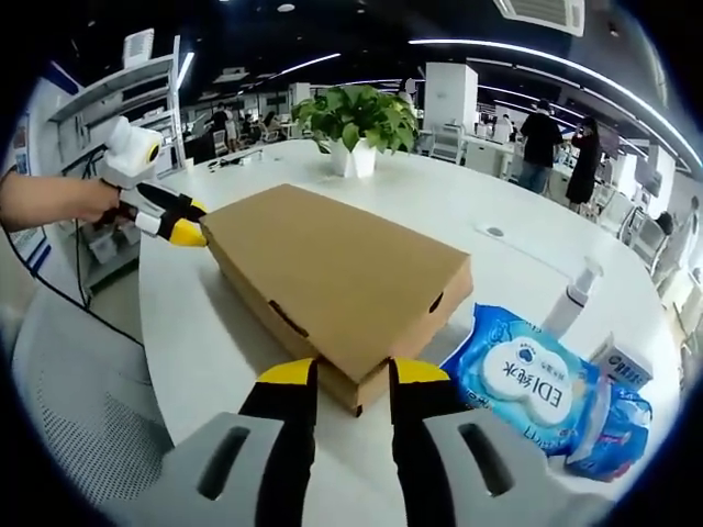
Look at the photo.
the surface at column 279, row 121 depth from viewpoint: 4.69 metres.
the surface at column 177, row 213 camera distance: 0.25 metres.
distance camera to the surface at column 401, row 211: 0.48 metres.
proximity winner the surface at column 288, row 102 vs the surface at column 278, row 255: The surface at column 278, row 255.
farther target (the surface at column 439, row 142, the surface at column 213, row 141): The surface at column 439, row 142.
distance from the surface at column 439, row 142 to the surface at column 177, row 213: 3.33 metres.
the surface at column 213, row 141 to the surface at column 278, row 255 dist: 2.95 metres.
